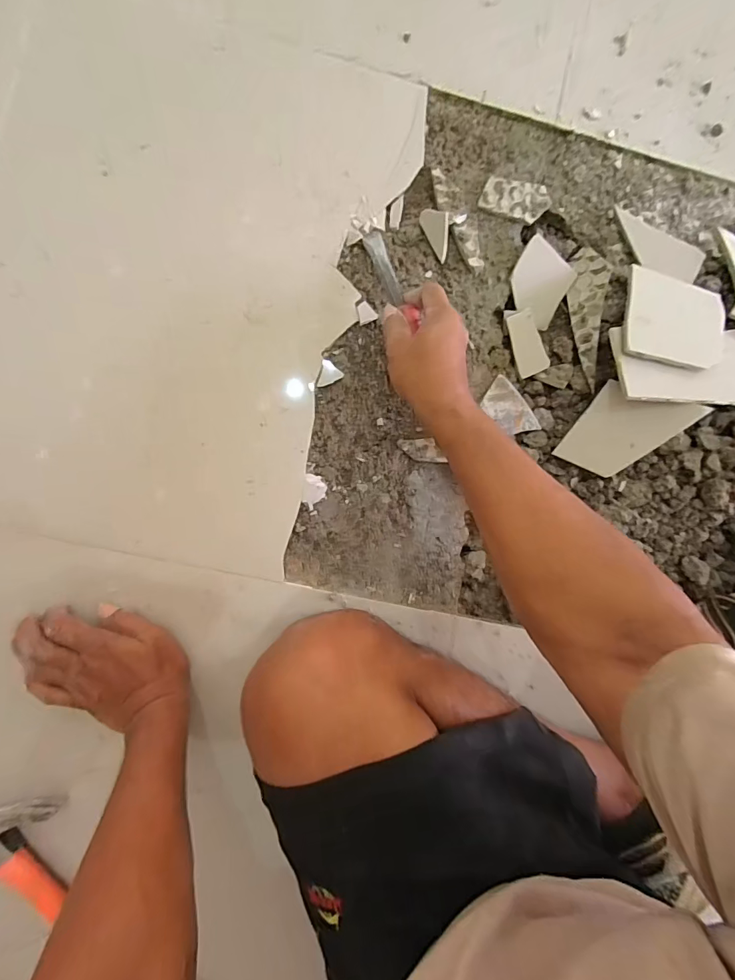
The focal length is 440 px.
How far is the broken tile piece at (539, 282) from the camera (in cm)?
53.2
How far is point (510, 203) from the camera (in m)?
0.52
